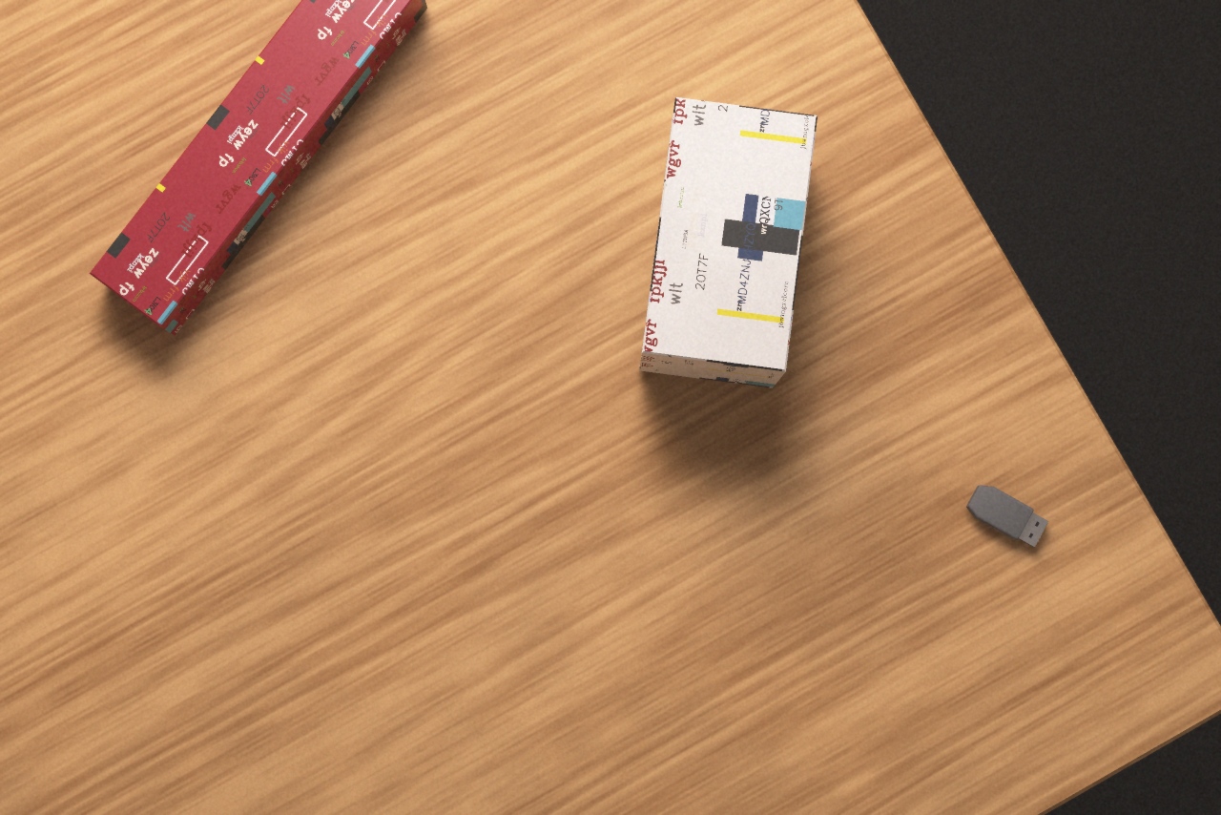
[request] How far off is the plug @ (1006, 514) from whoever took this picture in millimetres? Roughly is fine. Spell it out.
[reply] nine hundred ninety-three millimetres
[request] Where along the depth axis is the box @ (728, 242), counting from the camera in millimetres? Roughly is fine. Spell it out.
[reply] nine hundred thirty-six millimetres
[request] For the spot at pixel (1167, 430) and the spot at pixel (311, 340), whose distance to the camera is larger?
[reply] the spot at pixel (1167, 430)
